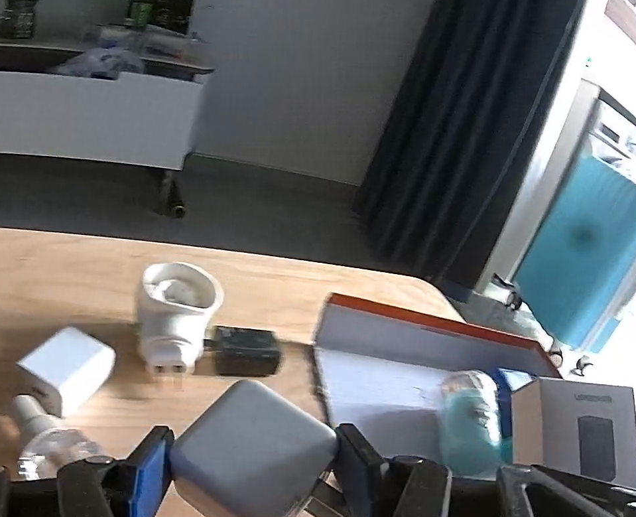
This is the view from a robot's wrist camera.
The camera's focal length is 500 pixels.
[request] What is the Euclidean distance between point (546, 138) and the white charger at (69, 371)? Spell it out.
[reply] One hundred forty-one centimetres
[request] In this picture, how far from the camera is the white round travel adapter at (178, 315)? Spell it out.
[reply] Thirty centimetres
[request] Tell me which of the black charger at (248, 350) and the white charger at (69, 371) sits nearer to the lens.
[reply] The white charger
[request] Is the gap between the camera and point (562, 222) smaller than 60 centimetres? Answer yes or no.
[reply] No
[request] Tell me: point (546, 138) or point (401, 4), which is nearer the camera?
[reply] Point (546, 138)
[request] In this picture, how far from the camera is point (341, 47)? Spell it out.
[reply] One hundred sixty centimetres
